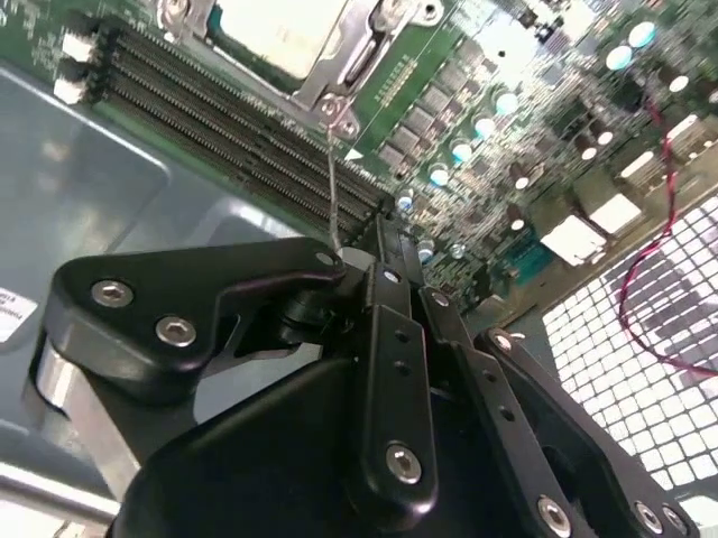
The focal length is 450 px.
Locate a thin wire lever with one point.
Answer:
[332,191]

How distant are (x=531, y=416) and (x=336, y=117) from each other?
0.474ft

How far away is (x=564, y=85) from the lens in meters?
0.18

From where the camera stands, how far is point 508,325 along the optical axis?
0.740 feet

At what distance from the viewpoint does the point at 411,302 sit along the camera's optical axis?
12.8 centimetres

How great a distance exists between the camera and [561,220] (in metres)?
0.19

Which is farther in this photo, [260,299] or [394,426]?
[260,299]

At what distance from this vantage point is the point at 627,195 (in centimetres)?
18.0

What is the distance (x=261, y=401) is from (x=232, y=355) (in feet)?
0.10

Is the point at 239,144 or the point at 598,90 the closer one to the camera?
the point at 598,90

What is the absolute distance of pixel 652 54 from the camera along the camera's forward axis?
0.17 meters

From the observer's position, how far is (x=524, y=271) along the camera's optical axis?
0.753 feet

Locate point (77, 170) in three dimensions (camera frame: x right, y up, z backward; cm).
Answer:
(-11.8, 4.0, -18.5)

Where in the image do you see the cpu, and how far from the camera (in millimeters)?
[275, 29], 171 millimeters

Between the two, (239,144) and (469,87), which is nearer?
(469,87)

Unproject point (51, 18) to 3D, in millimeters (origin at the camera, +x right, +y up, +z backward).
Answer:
(-129, 104, -185)

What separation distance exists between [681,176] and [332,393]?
17.5cm

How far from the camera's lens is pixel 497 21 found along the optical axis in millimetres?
168

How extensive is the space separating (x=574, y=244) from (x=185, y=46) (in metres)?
0.19
